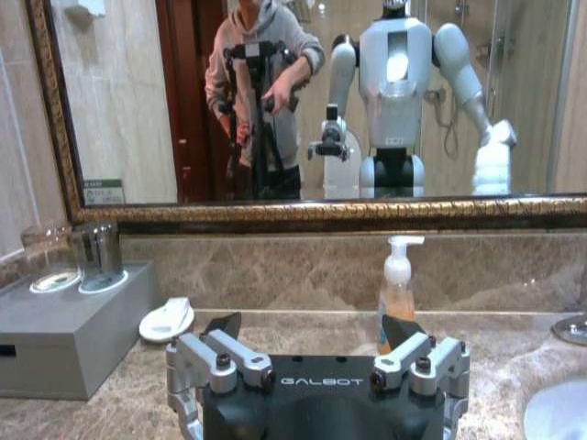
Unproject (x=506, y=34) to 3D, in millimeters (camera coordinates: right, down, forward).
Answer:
(1497, -1004, 2106)

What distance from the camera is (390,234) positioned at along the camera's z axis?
49.1cm

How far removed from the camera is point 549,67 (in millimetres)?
1736

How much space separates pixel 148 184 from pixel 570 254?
1.006m

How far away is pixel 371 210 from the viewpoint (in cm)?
48.3

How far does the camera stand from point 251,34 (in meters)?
1.304

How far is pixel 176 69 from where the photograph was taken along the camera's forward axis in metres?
1.555

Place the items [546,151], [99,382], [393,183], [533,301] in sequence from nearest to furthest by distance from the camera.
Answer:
[99,382] → [533,301] → [393,183] → [546,151]

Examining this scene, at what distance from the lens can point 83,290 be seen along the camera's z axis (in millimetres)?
469

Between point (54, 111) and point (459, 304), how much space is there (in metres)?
0.739

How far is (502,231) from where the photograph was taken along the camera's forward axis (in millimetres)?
472

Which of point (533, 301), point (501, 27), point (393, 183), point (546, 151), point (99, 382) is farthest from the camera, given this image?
point (501, 27)

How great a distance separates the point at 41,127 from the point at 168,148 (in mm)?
478

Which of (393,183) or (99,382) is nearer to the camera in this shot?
(99,382)

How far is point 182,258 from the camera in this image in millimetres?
537

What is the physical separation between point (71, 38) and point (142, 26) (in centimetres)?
27.4

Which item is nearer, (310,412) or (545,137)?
(310,412)

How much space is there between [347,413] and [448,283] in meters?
0.459

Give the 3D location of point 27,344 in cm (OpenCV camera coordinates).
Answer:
(-35.4, 12.1, 38.6)

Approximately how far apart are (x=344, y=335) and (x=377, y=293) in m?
0.085

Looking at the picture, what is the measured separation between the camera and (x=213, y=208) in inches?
20.22

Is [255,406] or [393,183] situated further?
[393,183]

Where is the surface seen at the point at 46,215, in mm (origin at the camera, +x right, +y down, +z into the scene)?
(-481, -8, 563)
